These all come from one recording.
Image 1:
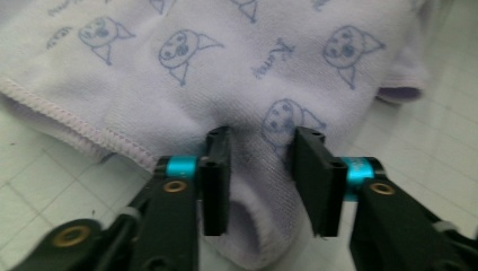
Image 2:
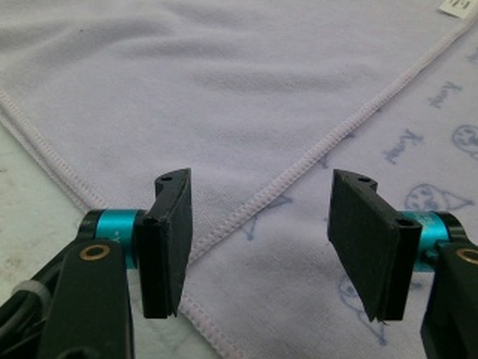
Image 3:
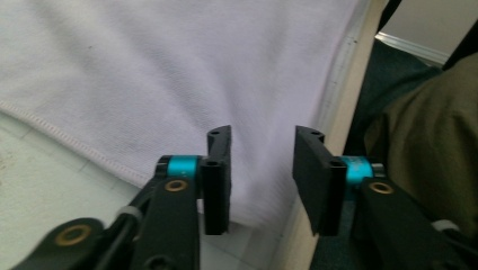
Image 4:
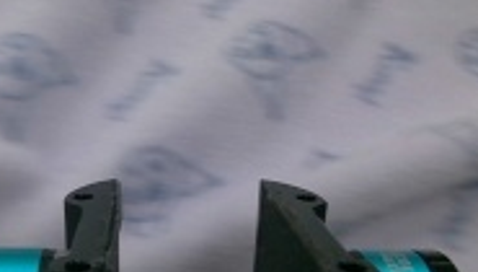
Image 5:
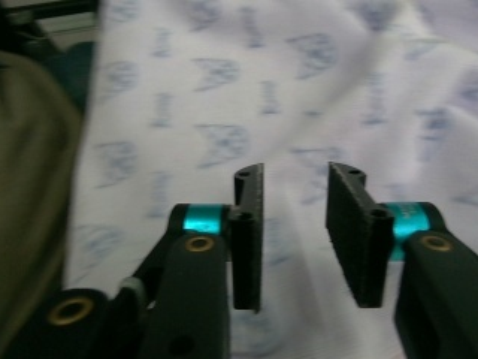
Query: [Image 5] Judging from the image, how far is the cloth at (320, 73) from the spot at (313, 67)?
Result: 0.6 cm
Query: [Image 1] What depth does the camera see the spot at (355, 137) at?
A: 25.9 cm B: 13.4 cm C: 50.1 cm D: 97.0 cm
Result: B
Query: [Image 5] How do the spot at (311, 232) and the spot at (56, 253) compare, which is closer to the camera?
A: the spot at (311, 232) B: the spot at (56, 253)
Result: A
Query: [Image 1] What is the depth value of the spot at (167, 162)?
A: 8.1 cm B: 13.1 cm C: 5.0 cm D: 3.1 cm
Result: A
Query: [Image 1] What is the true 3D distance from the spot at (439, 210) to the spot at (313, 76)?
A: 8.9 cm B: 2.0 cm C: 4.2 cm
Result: A
